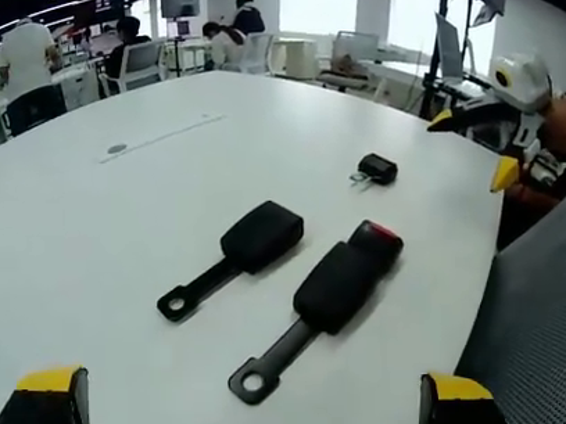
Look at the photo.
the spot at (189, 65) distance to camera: 2.873 metres
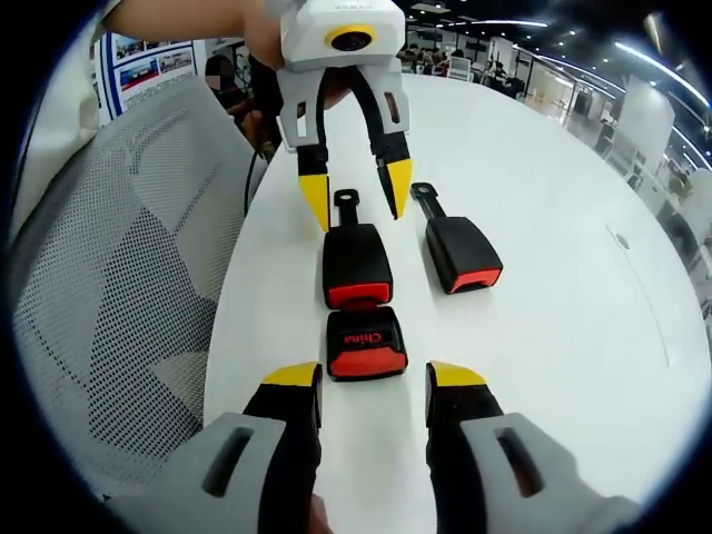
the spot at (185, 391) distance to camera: 0.140 metres
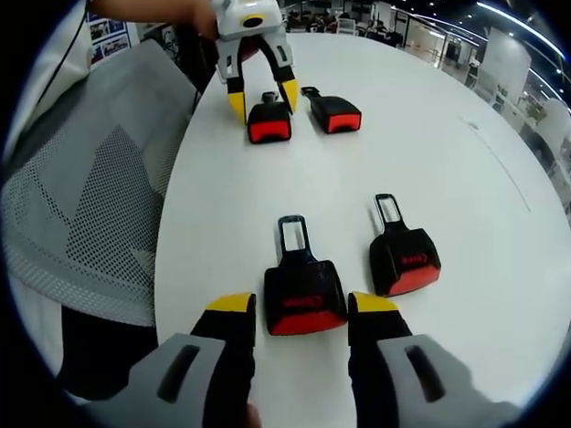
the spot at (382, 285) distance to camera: 0.122 metres
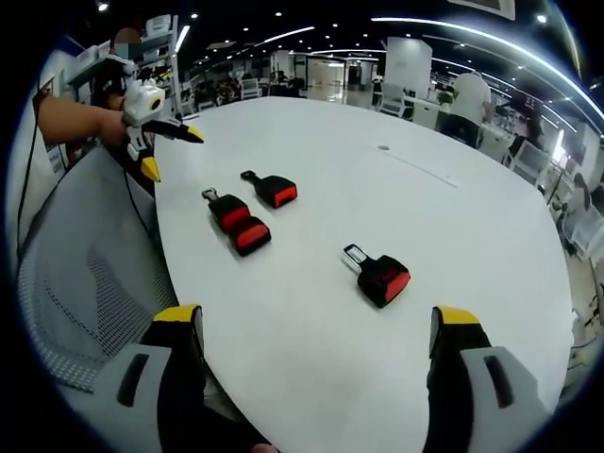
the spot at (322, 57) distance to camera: 4.317 metres
